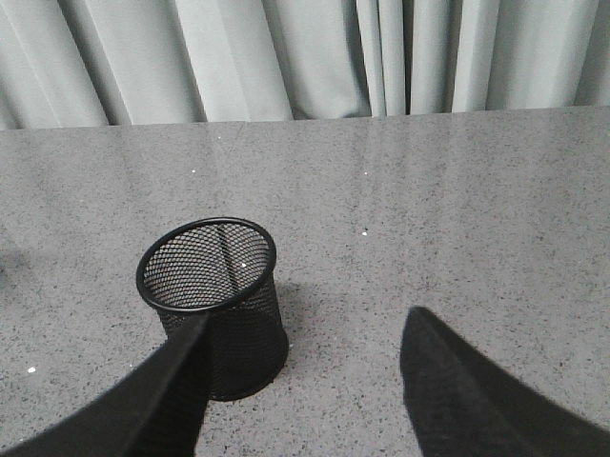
Prompt: Work out how far pixel x=388, y=174 is from the camera's viewpoint. (Unit: cm) A rough figure will do. Answer in a sentence.
Response: From where the picture was taken, pixel x=388, y=174 is about 54 centimeters away.

Prompt: Guess how far pixel x=276, y=412 is from the lens. (Unit: cm) A rough figure will do. Answer in a sentence.
Response: The distance from the camera to pixel x=276, y=412 comes out to 32 centimeters.

Prompt: Which of pixel x=438, y=198 and pixel x=230, y=384 is at the greater distance from the camera? Answer in a sentence.
Response: For pixel x=438, y=198 versus pixel x=230, y=384, the deeper object is pixel x=438, y=198.

Prompt: From where the camera sits, does pixel x=322, y=108 lie nearer than pixel x=345, y=334? Answer yes or no.
Response: No.

Prompt: What's the camera's distance to pixel x=135, y=442, in cm? A rough figure will do. Answer in a sentence.
Response: Pixel x=135, y=442 appears at a camera distance of 7 centimeters.

